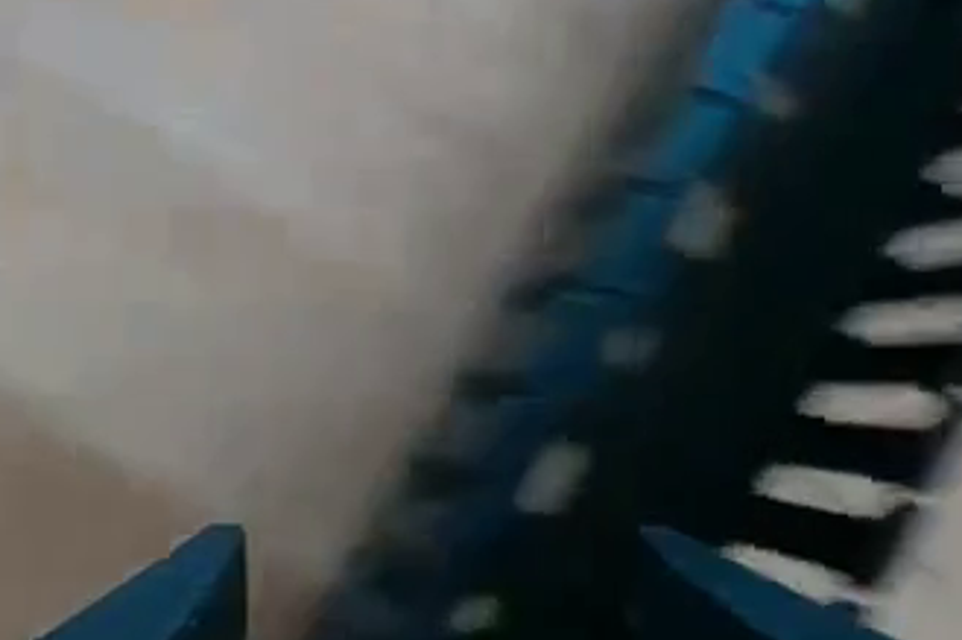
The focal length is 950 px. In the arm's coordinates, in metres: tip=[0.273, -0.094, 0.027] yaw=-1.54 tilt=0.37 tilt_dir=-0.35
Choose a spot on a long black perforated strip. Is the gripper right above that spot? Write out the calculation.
Long black perforated strip: at (738, 320)
Going straight down, the gripper lands at: (391, 524)
Error right in the picture ~ 0.050 m
Error up in the picture ~ 0.031 m
Picture right, in the arm's axes = (cos(yaw), sin(yaw)) = (cos(-1.54), sin(-1.54)) = (0.031, -1.000)
Picture up, in the arm's axes = (-sin(yaw), cos(yaw)) = (1.000, 0.031)
Move = error right * picture right + error up * picture up = 0.050 * (0.031, -1.000) + 0.031 * (1.000, 0.031) = (0.033, -0.049) m
Target = tip + move = (0.273, -0.094) + (0.033, -0.049) = (0.306, -0.143) m
Distance to move = sqrt(0.033**2 + (-0.049)**2) = 0.059 m
Lined up (within 0.02 m)? 0.059 >= 0.02, so no
